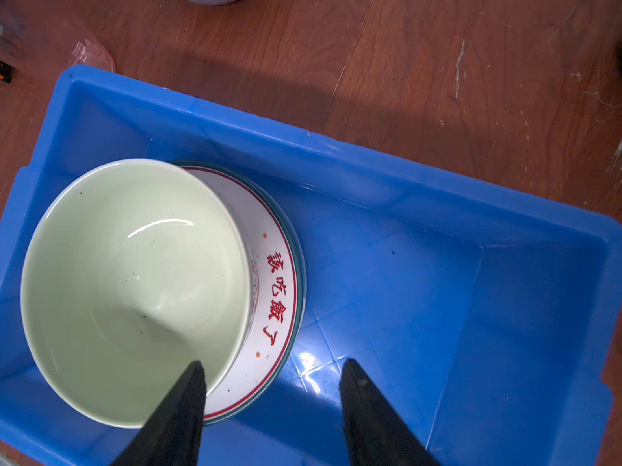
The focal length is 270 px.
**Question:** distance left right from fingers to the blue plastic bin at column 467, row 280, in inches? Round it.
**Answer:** Close to 7 inches to the right.

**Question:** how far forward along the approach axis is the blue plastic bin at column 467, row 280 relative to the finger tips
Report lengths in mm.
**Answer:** About 119 millimetres.

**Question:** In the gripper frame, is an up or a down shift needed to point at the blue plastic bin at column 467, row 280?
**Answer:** You'd move down.

